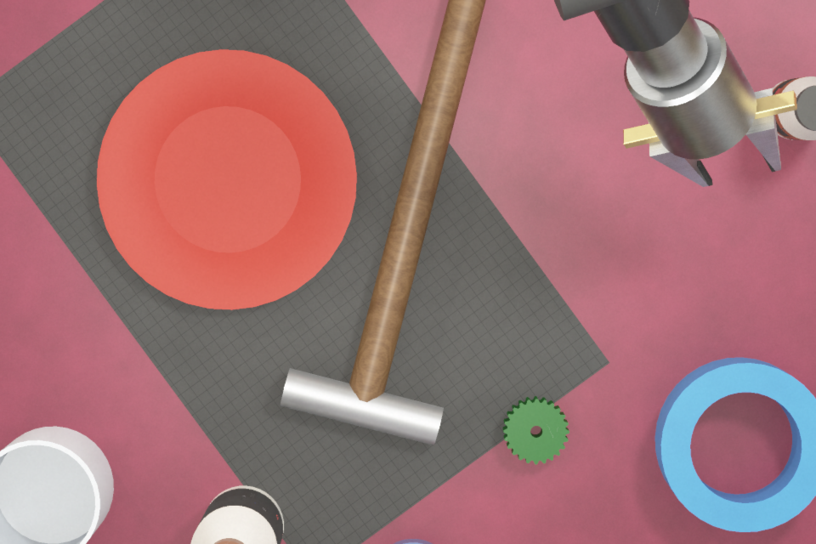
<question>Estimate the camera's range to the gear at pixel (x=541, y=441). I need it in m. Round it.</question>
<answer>I'd say 2.0 metres.</answer>
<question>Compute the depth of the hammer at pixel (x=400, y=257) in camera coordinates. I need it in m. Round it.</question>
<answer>Maybe 2.0 metres.</answer>
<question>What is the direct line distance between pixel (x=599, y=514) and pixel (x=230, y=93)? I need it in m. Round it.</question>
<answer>Roughly 0.4 metres.</answer>
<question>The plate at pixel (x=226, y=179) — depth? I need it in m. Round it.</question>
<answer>2.0 metres.</answer>
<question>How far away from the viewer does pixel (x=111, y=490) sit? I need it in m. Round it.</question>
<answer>Around 2.0 metres.</answer>
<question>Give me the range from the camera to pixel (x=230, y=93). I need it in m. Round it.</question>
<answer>About 2.0 metres.</answer>
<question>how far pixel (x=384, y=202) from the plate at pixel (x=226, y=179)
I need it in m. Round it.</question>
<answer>Just about 0.1 metres.</answer>
